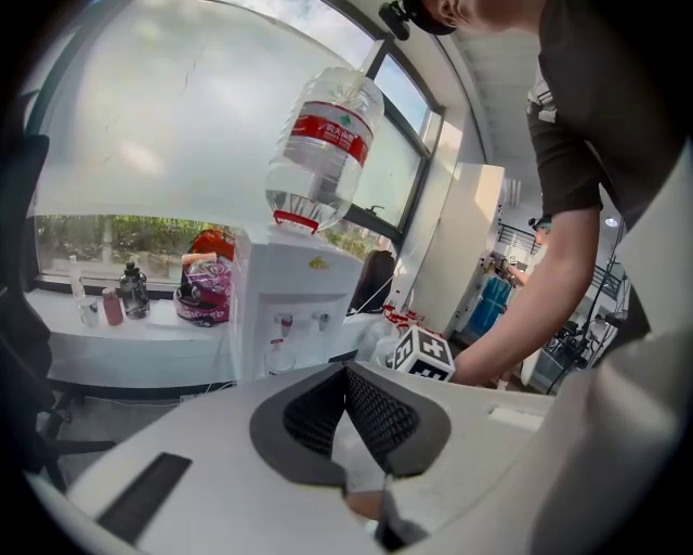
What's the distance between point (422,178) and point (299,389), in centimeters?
177.9

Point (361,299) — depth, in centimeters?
124.0

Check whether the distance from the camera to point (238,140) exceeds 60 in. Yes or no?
No

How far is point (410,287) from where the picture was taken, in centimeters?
140.5

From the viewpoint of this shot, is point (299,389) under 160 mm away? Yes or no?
Yes

